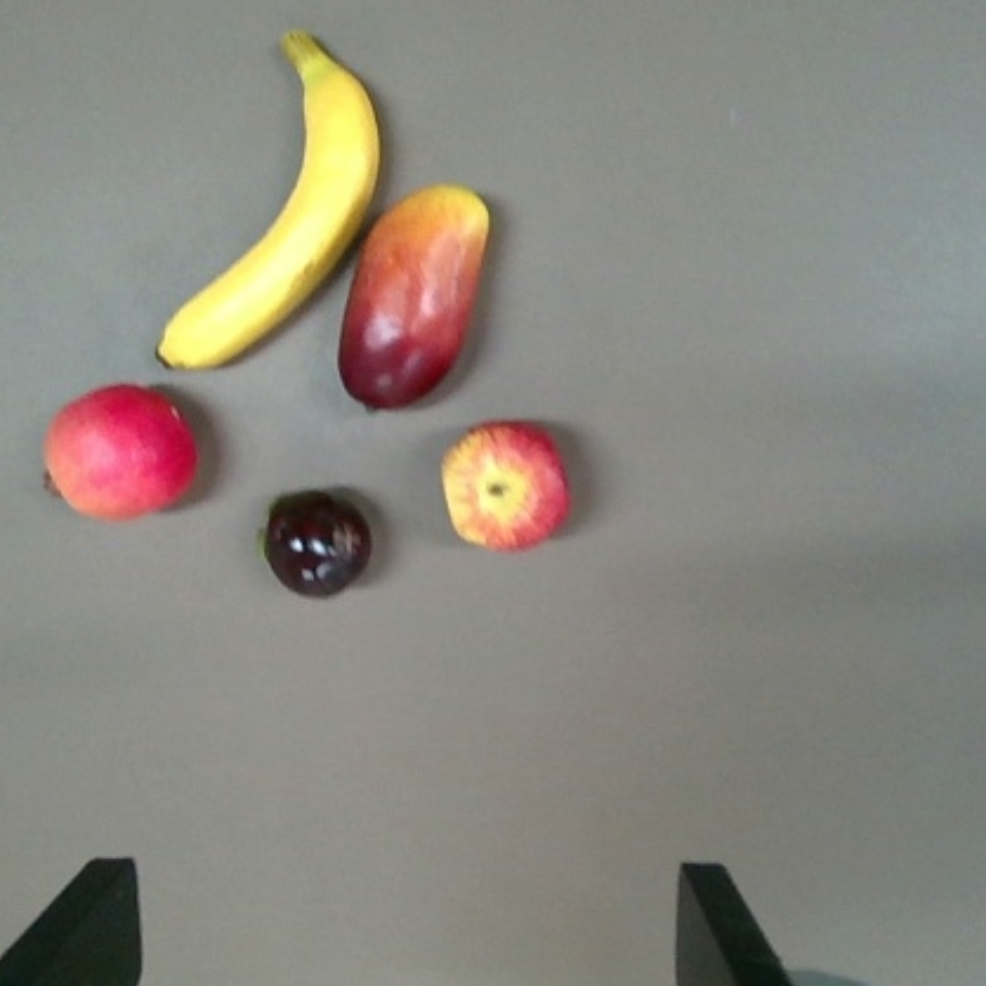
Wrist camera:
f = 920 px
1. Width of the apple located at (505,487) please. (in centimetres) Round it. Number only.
7
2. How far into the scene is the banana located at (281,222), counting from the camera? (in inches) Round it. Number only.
19
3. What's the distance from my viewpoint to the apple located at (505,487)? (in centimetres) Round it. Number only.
47
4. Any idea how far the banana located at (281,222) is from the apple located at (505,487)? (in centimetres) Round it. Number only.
18
